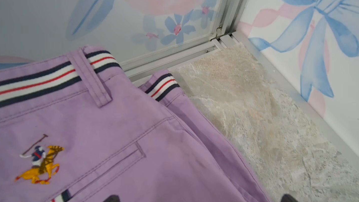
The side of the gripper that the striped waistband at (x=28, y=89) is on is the left.
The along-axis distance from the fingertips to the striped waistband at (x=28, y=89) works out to 65 mm.
